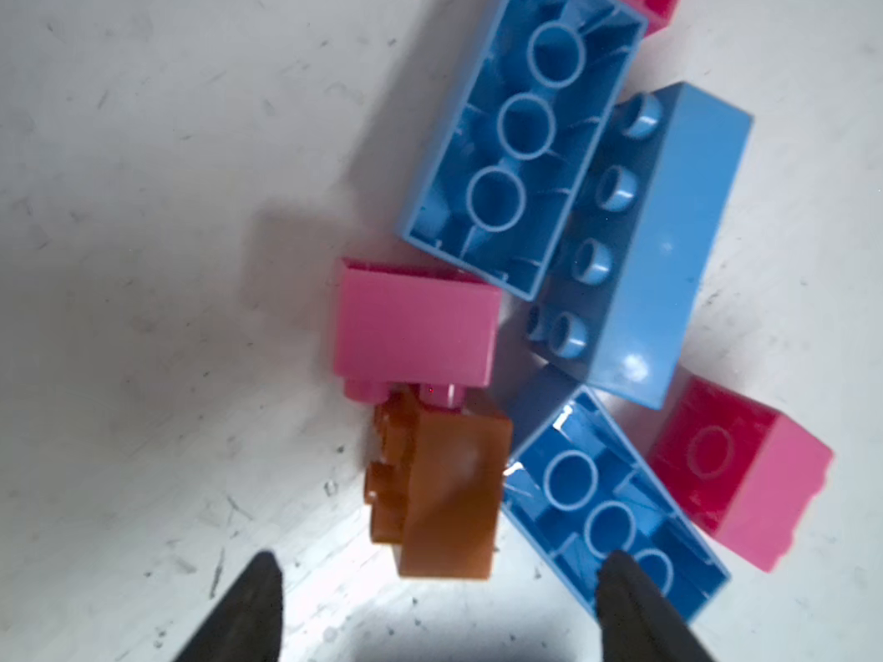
TCP centering move for the blue lego near [610, 320]: Right by 0.036m; up by 0.024m.
end effector tip to the pink lego near [738, 462] distance: 0.080m.
forward distance from the fingertips along the gripper's pointing direction to the blue brick near [587, 504]: 0.032m.
the blue brick near [587, 504] lateral offset from jaws: Right by 0.036m.
